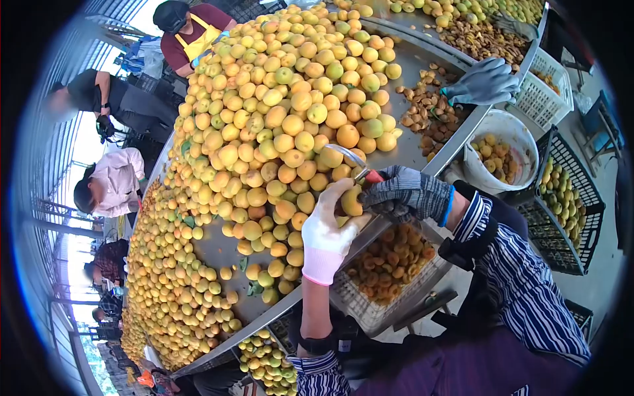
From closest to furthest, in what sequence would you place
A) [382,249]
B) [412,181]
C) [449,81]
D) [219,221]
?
[412,181] → [449,81] → [219,221] → [382,249]

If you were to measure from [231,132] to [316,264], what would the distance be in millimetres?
400

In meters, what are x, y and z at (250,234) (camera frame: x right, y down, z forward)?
(-0.180, 0.075, 0.483)

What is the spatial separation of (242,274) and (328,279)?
0.387 metres

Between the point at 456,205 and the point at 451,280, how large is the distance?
626 mm

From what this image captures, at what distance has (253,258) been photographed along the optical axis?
53.0 cm

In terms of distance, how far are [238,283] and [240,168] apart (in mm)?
349

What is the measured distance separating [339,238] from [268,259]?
31.1cm

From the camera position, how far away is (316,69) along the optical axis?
0.407 m

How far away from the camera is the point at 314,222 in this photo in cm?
27.0

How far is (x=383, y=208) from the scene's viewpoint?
0.267 m

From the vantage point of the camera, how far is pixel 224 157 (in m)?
0.448

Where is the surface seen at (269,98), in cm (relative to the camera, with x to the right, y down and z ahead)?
(-12.3, -24.3, 41.1)

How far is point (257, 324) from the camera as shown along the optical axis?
44.4cm

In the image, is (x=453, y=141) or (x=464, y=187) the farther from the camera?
(x=464, y=187)

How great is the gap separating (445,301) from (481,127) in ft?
2.211

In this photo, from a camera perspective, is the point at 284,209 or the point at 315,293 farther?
the point at 284,209

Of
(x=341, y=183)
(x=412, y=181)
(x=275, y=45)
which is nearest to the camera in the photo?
(x=412, y=181)

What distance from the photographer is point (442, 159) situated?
333mm

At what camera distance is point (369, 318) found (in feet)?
1.946

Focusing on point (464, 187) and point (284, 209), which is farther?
point (464, 187)

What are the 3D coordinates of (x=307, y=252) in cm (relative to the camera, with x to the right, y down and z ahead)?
(-2.2, 7.0, 28.6)

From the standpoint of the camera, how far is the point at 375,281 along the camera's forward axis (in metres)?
0.694
